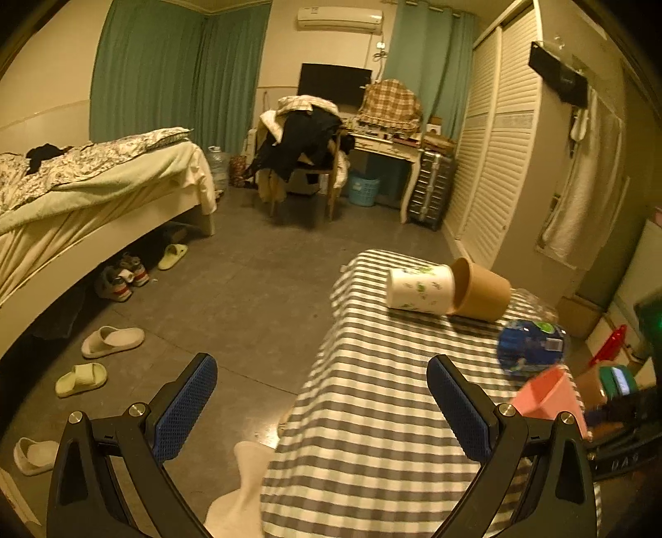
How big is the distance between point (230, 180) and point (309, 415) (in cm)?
277.7

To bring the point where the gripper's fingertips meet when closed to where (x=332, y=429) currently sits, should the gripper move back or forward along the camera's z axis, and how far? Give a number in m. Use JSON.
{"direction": "forward", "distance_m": 0.062}

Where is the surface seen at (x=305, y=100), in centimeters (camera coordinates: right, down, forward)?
(-9.8, -110.6, 125.6)

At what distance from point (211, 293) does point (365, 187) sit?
1.82 m

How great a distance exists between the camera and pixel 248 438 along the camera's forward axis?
59.9 centimetres

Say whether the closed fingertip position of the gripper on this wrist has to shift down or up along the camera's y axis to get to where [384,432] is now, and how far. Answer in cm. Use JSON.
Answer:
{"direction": "down", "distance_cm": 9.7}

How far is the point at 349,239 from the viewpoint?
1741 mm

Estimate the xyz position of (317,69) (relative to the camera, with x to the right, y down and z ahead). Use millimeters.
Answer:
(-43, -2203, 1939)

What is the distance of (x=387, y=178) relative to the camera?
2.35 meters

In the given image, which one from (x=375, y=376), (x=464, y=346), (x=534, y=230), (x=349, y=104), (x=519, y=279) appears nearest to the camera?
(x=375, y=376)

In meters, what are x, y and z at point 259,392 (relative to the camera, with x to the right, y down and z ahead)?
(-0.198, 0.344, 0.735)

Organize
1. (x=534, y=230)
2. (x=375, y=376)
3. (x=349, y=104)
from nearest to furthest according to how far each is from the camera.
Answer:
1. (x=375, y=376)
2. (x=534, y=230)
3. (x=349, y=104)

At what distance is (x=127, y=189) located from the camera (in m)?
0.74

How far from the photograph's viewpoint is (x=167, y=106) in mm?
2044

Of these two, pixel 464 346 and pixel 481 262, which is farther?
pixel 481 262

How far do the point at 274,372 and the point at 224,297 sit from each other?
45.1 centimetres

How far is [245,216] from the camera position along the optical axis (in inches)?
73.57

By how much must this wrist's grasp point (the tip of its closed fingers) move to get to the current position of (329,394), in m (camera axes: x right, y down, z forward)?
(0.007, 0.070, 0.094)

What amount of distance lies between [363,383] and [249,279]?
1057mm

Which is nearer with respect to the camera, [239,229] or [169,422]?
[169,422]

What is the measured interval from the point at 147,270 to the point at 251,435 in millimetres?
1041

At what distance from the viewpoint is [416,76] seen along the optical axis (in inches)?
69.22

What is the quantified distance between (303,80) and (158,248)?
85.96 inches

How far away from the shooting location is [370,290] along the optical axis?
37.4 cm

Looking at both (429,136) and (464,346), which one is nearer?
(464,346)

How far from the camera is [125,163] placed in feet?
2.34

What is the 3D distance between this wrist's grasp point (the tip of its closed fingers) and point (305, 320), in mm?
917
